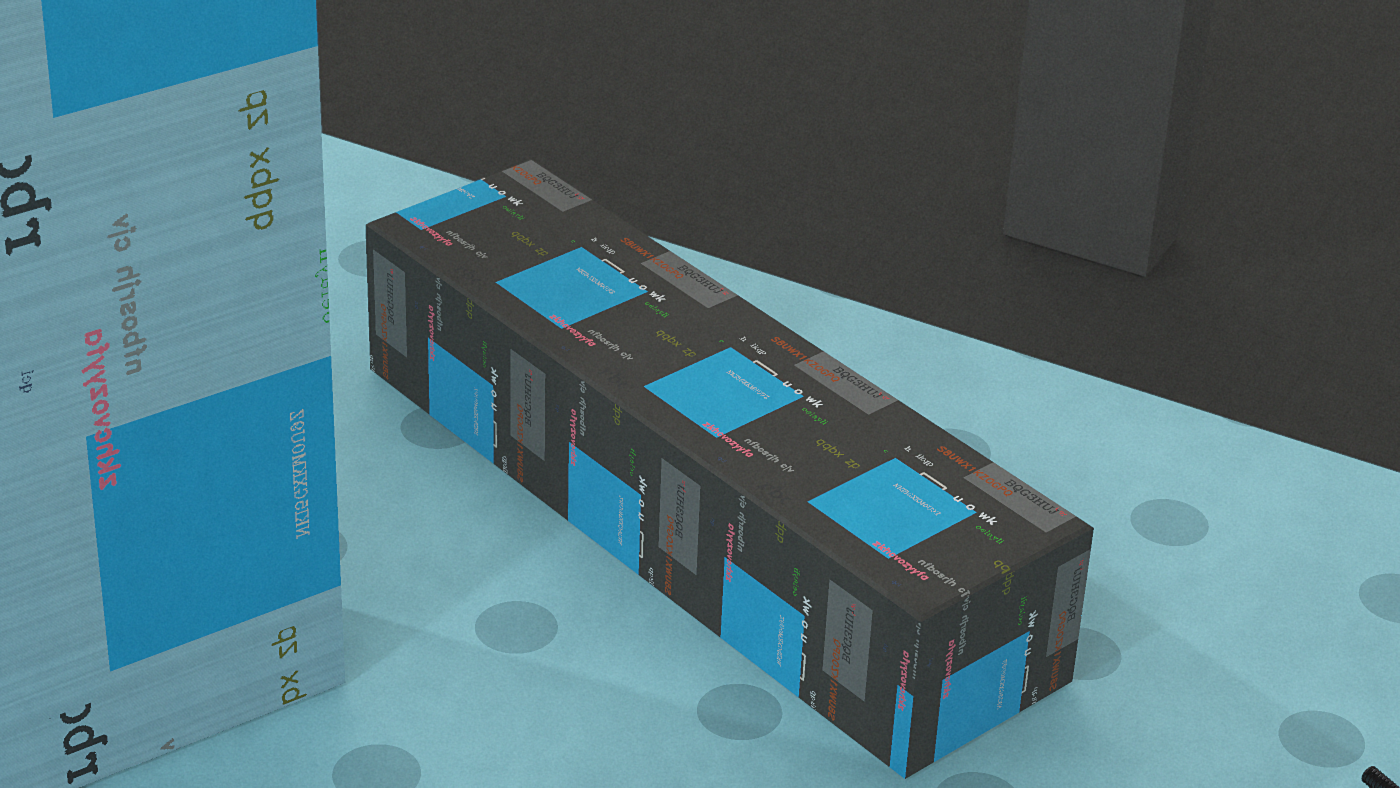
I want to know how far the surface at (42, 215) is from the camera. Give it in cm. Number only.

48.7

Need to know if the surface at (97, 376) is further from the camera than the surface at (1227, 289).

no

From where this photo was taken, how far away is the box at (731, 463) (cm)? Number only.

58.1

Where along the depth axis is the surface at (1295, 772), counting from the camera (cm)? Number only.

57.3

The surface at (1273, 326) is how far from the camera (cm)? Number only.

232.1

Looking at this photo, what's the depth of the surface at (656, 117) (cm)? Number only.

256.3

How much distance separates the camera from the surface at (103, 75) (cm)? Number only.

48.0

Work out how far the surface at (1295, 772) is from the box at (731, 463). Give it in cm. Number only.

12.6

